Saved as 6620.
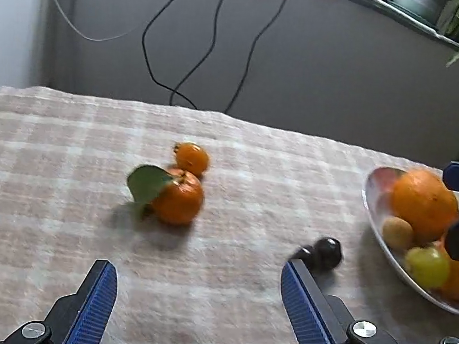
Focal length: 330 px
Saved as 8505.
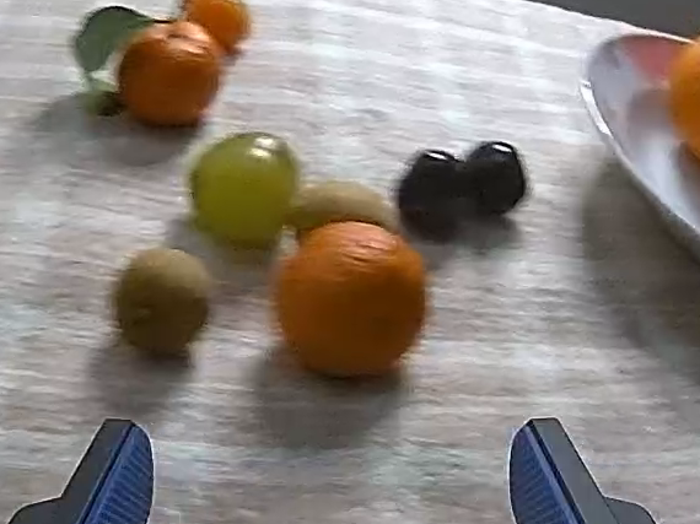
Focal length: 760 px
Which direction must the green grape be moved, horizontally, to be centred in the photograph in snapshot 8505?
right

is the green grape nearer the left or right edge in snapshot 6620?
right

